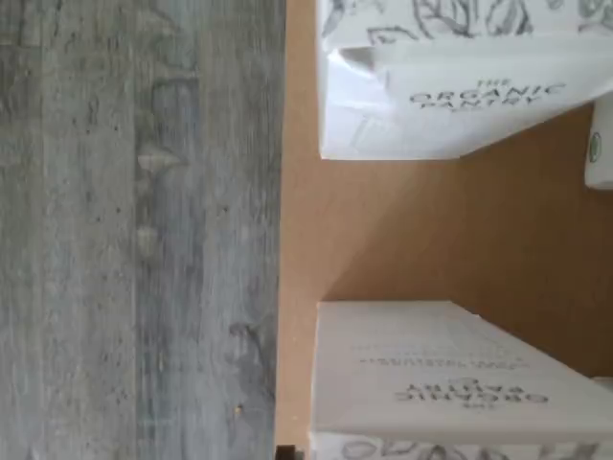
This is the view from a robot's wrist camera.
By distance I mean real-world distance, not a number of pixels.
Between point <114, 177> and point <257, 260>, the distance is 9.9 centimeters.
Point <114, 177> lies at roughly 35.0 centimeters from the camera.
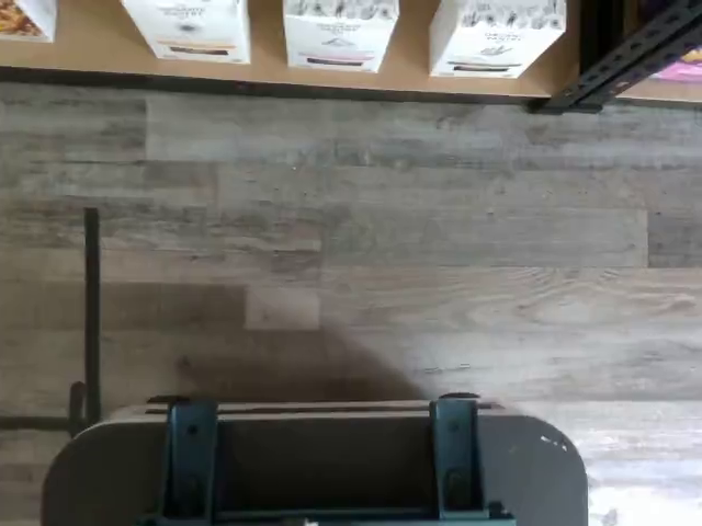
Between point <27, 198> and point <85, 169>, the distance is 8.6 centimeters.
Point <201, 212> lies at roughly 93.5 centimeters from the camera.
